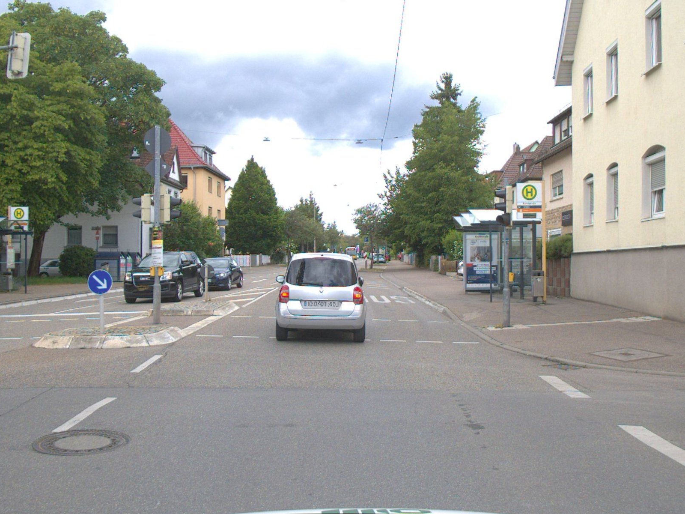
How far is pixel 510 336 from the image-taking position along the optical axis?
13.7 m

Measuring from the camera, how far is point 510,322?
50.4 feet

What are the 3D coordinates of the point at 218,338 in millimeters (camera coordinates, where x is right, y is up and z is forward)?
(-2313, -1437, 12859)

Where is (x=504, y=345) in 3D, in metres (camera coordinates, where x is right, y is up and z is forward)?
(2.93, -1.53, 12.48)

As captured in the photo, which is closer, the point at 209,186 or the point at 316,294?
the point at 316,294

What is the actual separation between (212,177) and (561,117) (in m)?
39.1

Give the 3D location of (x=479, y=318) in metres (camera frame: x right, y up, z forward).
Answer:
(3.46, -1.47, 17.46)

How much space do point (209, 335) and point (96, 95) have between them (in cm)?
2700

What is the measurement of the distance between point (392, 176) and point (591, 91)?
136ft

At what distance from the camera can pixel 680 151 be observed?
14340 millimetres

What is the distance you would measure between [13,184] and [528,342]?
2615cm

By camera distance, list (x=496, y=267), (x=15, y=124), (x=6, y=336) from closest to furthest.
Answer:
1. (x=6, y=336)
2. (x=496, y=267)
3. (x=15, y=124)

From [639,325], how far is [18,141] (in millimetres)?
27946

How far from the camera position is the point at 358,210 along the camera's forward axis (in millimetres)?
60598

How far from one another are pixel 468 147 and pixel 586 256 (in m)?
35.6

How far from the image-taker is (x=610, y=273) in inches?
735

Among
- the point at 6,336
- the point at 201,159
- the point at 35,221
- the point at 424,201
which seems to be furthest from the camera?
the point at 201,159

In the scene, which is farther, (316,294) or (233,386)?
(316,294)

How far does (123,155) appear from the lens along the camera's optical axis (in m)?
40.8

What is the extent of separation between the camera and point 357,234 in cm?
6052

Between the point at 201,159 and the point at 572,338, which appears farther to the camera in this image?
the point at 201,159

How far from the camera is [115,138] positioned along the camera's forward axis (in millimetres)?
38706

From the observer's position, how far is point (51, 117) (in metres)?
31.6
